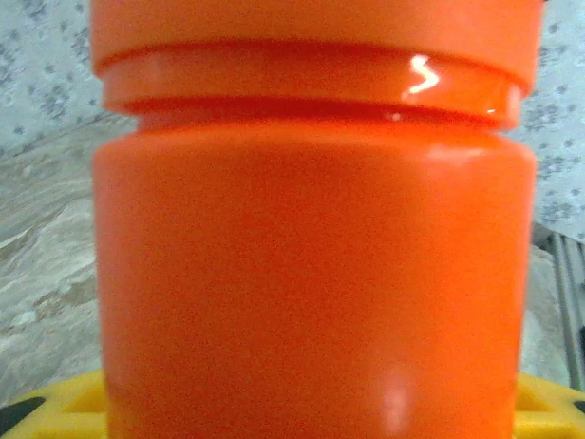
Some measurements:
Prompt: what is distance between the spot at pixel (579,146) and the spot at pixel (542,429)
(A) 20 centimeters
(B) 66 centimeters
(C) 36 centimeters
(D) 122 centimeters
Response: B

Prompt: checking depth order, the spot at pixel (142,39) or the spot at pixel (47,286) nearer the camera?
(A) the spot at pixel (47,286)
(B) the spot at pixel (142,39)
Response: B

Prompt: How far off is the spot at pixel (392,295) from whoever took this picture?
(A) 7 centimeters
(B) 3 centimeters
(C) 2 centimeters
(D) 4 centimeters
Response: D

